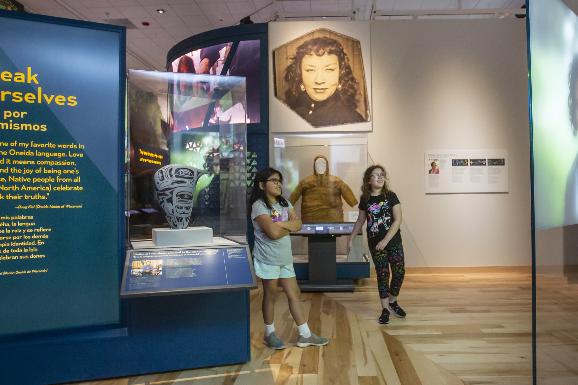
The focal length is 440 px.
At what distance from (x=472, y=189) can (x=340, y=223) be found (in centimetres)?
212

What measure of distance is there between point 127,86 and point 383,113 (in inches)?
159

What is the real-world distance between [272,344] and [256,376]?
537 mm

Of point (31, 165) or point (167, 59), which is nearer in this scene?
point (31, 165)

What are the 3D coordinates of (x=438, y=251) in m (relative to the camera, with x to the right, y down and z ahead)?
(2.13, 0.85, 6.10)

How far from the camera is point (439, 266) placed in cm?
611

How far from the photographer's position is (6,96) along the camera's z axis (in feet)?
8.96

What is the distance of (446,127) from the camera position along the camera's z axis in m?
6.14

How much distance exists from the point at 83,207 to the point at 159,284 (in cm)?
78

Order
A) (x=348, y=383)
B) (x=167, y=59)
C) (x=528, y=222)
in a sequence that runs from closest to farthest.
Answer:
(x=348, y=383) → (x=528, y=222) → (x=167, y=59)

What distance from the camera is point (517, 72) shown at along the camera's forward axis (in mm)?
6109

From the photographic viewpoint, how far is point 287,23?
6.11 metres

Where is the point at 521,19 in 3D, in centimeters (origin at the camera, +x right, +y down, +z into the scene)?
(337, -250, 613)

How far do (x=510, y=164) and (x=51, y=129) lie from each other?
5664 mm

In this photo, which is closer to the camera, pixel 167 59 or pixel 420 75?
pixel 420 75

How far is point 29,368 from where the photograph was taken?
273 cm

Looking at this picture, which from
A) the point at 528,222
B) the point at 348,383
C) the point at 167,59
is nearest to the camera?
the point at 348,383

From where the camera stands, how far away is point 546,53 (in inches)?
68.7

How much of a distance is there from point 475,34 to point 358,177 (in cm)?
274

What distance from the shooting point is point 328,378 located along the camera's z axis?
8.89ft

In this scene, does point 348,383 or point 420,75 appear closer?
point 348,383

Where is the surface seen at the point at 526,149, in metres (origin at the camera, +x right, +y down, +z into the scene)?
(3.43, -0.62, 6.12)

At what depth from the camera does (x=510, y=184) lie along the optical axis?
606cm
